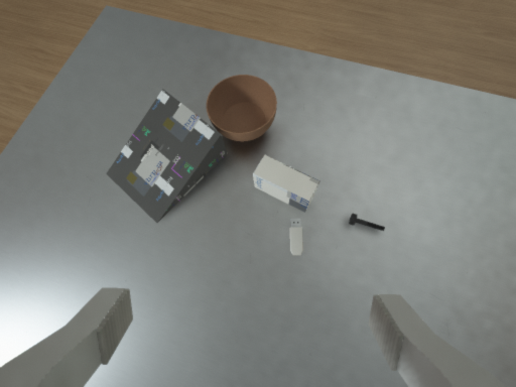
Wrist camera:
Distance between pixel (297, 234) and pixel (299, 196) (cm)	5.3 cm
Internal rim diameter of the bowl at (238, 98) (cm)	8.9 cm
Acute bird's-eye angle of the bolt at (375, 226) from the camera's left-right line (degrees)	19 deg
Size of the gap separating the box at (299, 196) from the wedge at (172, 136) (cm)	5.9 cm
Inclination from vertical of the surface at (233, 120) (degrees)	90 deg
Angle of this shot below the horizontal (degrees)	70 deg
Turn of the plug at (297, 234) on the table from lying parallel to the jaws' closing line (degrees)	90 deg
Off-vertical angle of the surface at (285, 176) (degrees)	90 deg
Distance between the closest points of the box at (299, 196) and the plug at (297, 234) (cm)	1.0 cm
